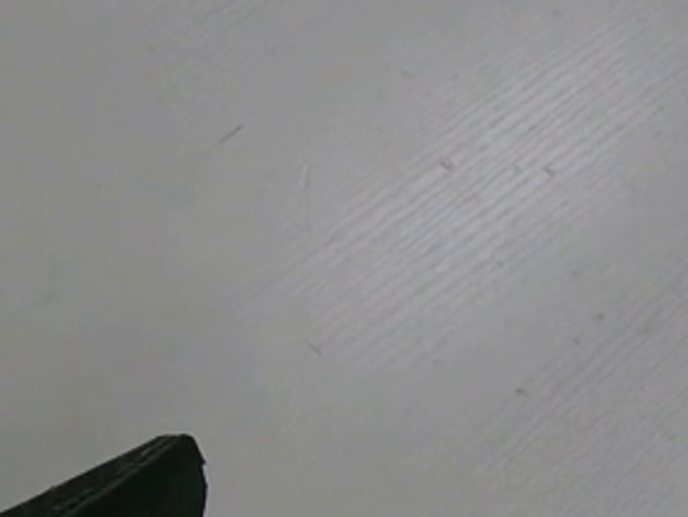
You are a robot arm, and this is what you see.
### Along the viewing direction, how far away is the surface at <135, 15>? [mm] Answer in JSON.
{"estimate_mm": 393}

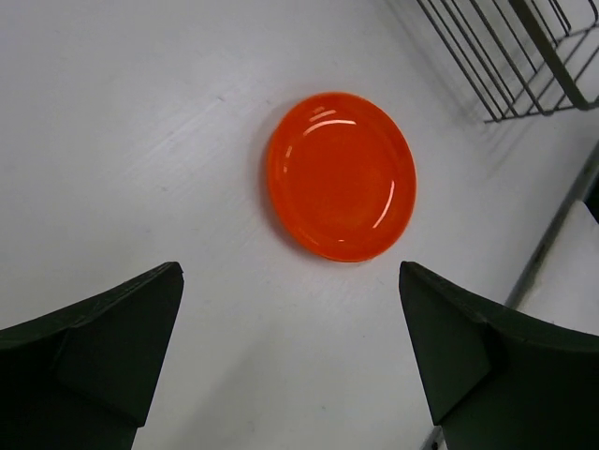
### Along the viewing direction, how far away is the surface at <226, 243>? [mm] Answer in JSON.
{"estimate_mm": 290}

